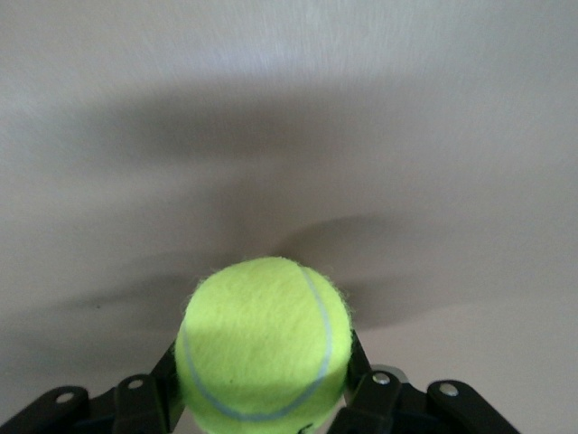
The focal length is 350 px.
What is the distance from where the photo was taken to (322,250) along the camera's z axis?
0.18 meters

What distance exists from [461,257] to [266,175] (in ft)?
0.35

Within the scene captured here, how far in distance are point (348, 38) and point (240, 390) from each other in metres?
0.14

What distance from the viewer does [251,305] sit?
12.6 cm

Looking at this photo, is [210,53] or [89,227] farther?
[89,227]

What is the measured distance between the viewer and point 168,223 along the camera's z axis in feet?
0.56

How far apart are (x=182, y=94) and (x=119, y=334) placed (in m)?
0.13

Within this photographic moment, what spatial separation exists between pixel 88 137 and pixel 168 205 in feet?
0.15

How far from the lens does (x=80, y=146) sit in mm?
156

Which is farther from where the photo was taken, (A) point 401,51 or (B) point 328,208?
(B) point 328,208

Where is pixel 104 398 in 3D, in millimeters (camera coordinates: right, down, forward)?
(-59, 57, 110)

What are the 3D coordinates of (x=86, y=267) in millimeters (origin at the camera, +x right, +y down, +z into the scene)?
(-105, 25, 177)

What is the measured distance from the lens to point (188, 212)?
0.551ft

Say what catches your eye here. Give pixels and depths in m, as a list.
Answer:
- tennis ball (263, 341): 0.119 m

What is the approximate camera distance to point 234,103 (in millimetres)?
151

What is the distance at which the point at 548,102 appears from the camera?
151 millimetres

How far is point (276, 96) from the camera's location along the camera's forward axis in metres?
0.15
